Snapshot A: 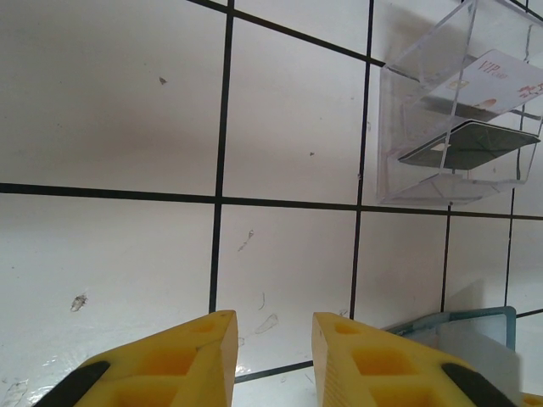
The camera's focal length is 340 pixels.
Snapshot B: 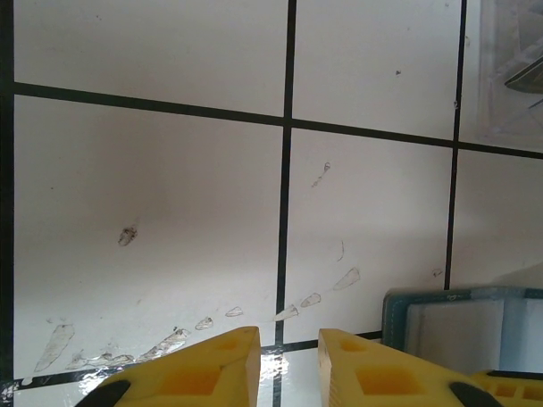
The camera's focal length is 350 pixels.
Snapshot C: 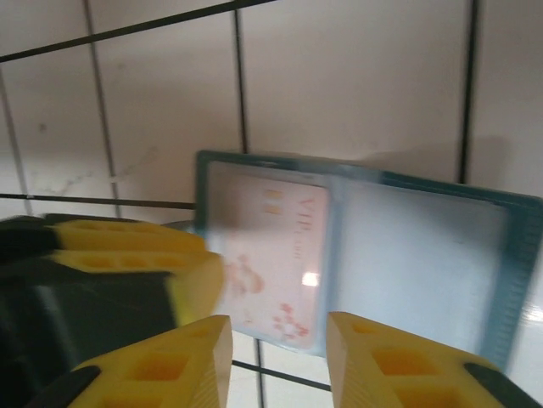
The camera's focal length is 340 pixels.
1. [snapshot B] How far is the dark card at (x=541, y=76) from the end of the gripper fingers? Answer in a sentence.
From the end effector fingertips to the dark card at (x=541, y=76) it is 20.1 cm.
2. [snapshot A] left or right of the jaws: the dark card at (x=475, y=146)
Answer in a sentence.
The dark card at (x=475, y=146) lies to the gripper's right.
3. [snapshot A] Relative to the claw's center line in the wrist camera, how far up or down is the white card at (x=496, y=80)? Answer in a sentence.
According to the wrist camera, the white card at (x=496, y=80) sits relative to the claw's center line at 5.0 cm up.
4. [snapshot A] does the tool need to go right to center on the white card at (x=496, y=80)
Yes
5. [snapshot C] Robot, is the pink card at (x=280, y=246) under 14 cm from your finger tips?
Yes
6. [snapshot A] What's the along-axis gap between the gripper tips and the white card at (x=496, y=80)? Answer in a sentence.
The forward offset of the white card at (x=496, y=80) from the gripper's fingertips along the gripper's axis is 15.2 cm.
